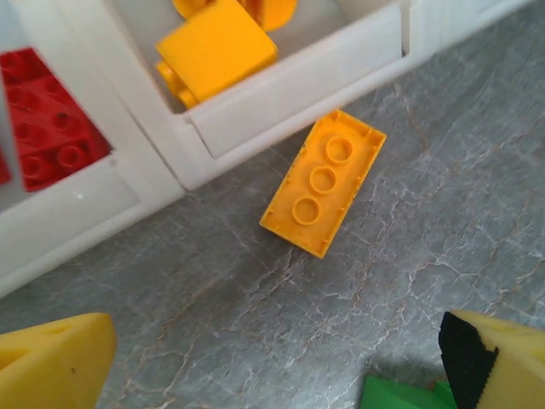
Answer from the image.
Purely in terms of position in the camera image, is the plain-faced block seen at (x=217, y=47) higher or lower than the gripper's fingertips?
higher
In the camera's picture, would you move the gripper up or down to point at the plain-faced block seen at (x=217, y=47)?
up
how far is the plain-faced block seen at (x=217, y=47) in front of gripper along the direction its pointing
7.8 cm
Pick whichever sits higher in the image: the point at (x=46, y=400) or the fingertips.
the fingertips
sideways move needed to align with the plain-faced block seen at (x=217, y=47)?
2.3 cm to the left
